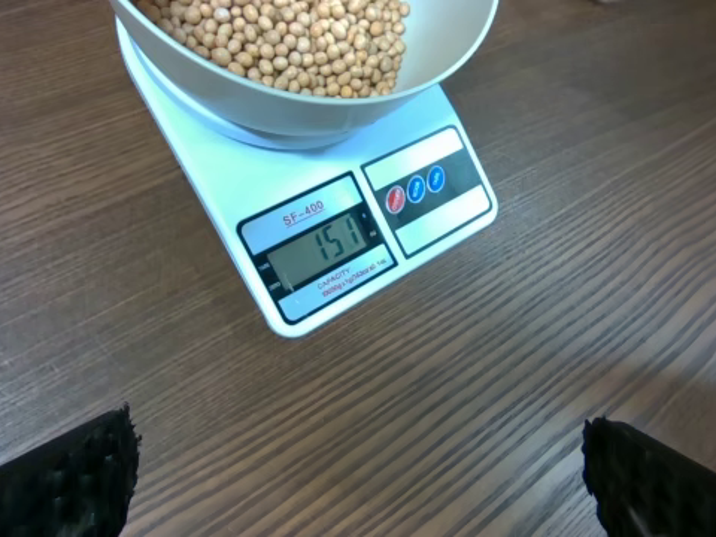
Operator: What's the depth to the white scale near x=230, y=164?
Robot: ~23.2 cm
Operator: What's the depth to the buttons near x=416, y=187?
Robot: ~26.7 cm
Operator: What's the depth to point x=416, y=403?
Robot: ~26.3 cm
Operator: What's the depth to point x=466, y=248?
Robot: ~29.1 cm
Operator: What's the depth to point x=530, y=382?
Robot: ~28.7 cm
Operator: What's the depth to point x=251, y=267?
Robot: ~23.1 cm
